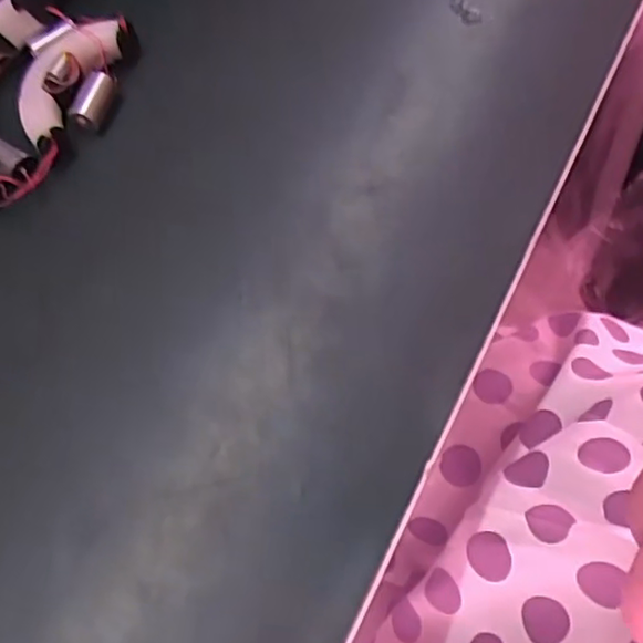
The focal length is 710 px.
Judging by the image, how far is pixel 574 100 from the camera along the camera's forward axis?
44.4cm

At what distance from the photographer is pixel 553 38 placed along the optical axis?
0.42 meters

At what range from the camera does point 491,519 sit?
0.31m

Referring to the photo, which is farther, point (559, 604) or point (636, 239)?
point (636, 239)

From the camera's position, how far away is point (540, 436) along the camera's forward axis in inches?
13.40

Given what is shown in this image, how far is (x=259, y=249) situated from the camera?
0.41m

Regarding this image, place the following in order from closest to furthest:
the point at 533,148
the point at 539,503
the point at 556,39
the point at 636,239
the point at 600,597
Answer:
the point at 600,597, the point at 539,503, the point at 556,39, the point at 533,148, the point at 636,239

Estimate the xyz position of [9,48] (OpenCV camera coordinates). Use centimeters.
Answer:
(-11.7, -10.3, 26.7)

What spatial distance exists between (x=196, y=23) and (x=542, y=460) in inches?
10.06

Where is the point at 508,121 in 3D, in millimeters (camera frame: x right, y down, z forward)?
(120, -129, 449)

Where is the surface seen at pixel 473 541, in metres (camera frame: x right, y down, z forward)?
(0.066, 0.096, 0.314)

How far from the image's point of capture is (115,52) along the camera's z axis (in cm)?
26.3

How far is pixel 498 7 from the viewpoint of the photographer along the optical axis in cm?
39.8

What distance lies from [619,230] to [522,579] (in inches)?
26.45

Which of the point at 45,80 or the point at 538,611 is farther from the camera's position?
the point at 538,611

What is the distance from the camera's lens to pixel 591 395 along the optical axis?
344 millimetres

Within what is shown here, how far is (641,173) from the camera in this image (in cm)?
86.5

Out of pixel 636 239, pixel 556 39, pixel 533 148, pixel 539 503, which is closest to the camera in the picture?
pixel 539 503

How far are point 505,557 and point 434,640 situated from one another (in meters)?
0.06

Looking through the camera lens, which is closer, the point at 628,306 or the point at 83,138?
the point at 83,138

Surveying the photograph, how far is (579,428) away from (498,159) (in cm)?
20.3

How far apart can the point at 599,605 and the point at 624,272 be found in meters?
0.69
